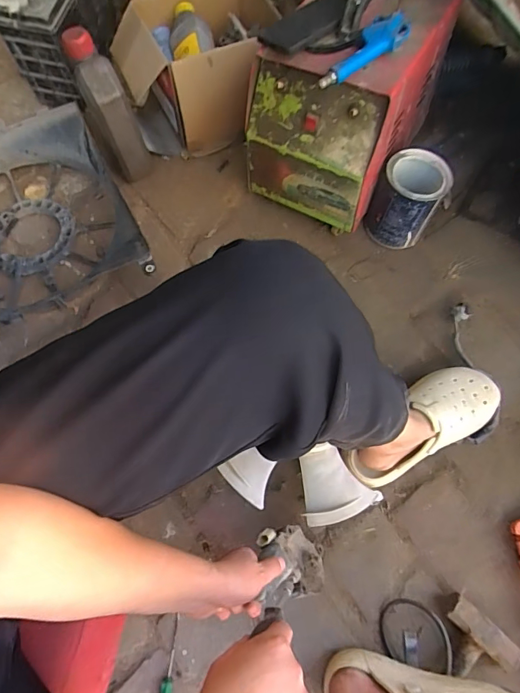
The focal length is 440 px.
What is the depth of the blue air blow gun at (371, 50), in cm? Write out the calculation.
Endpoints: (318, 82), (410, 26)
Real span ~ 14.5 cm
Apparent span = sqrt((410 - 318)**2 + (82 - 26)**2) = 108 px
Depth = focal length * real span / apparent span = 440 * 14.5 / 108 = 59.1 cm
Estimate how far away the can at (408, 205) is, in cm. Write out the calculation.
Endpoints: (435, 153), (376, 243)
Real span ~ 18.6 cm
Apparent span = sqrt((435 - 376)**2 + (243 - 153)**2) = 108 px
Depth = focal length * real span / apparent span = 440 * 18.6 / 108 = 75.8 cm
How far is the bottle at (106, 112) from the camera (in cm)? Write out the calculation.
Endpoints: (71, 27), (142, 177)
Real span ~ 29.3 cm
Apparent span = sqrt((142 - 71)**2 + (177 - 27)**2) = 166 px
Depth = focal length * real span / apparent span = 440 * 29.3 / 166 = 77.7 cm
